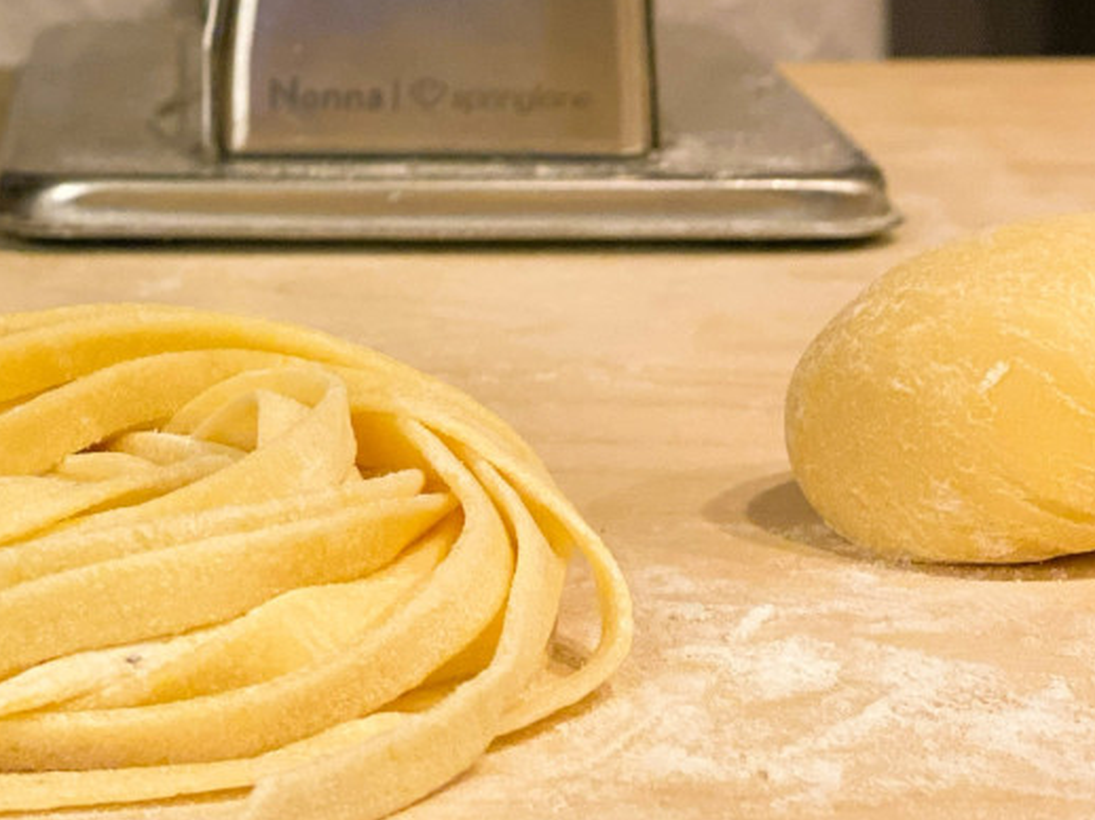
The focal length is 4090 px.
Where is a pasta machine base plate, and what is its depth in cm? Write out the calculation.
Position in the image: (187, 193)
Edges: (3, 148), (884, 180)
Apparent size = √((884 - 3)² + (180 - 148)²) = 882 px
True size ≈ 11.9 cm
Distance from the camera = focal length × true size / apparent size = 4090 × 11.9 / 882 = 55.2 cm
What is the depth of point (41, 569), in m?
0.407
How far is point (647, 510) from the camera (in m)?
0.452
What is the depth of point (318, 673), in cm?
39.4
